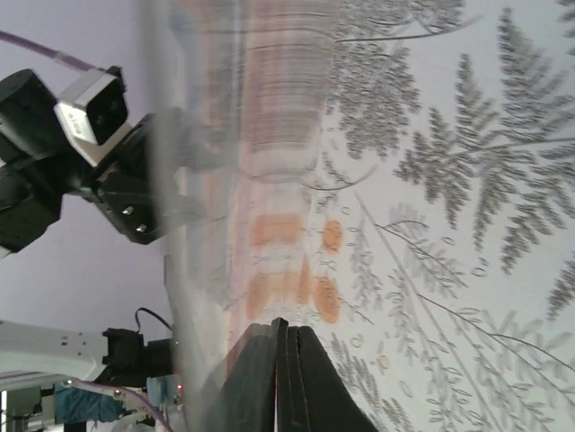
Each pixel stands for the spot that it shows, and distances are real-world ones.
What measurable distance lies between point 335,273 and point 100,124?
8.14 inches

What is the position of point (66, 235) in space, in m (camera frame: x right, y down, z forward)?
(-0.486, 0.042, 0.818)

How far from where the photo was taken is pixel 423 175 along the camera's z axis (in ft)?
0.53

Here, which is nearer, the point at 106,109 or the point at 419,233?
the point at 419,233

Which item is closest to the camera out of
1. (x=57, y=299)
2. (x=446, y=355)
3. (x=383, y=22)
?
(x=446, y=355)

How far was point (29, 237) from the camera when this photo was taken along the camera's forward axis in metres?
0.38

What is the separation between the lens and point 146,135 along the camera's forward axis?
332mm

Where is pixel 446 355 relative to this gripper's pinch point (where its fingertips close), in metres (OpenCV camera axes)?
(0.065, 0.020, 0.057)

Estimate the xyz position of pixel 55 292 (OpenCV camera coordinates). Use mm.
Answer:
(-533, 176, 851)

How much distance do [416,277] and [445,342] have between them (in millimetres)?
27

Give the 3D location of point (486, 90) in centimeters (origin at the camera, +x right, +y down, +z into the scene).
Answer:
(6.7, -4.2, 13.3)

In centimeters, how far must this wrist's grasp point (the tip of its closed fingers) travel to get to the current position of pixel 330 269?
13.8

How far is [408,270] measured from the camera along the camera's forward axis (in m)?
0.17

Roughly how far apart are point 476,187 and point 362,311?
0.09 meters

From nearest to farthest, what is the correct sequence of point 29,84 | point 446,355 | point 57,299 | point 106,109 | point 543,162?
point 543,162
point 446,355
point 106,109
point 29,84
point 57,299

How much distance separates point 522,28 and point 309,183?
0.15 m

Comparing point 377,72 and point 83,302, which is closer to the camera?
point 377,72

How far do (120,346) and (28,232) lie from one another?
0.31 meters

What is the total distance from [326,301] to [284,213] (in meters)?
0.08

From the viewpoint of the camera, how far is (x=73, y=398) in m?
1.21

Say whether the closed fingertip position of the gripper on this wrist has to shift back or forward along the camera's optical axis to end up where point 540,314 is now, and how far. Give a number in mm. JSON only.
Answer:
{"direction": "forward", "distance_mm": 24}

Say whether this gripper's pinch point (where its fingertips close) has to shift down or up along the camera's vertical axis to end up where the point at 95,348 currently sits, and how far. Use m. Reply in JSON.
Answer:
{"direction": "down", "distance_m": 0.176}

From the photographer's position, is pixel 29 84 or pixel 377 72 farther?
pixel 29 84

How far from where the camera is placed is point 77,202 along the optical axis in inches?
31.67

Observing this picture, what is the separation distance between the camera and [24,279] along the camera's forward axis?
2.664 ft

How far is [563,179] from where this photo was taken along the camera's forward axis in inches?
4.41

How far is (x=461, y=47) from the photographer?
0.466 feet
